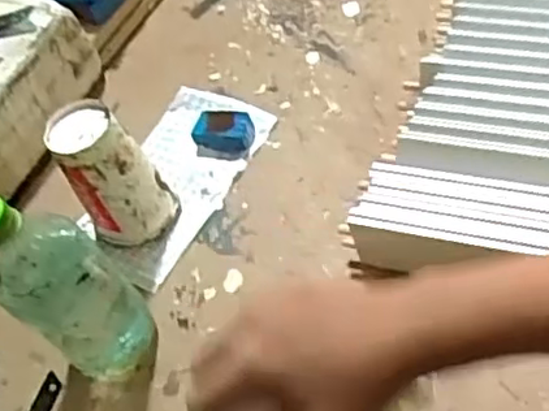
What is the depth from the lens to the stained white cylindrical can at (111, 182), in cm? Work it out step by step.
Edges: (63, 108), (153, 242)
Physical size across the line of sight ≈ 14.7 cm
Apparent size = √((153 − 63)² + (242 − 108)²) = 161 px
Focal length ≈ 770 px
Distance = focal length × physical size ÷ apparent size = 770 × 14.7 ÷ 161 = 70.3 cm
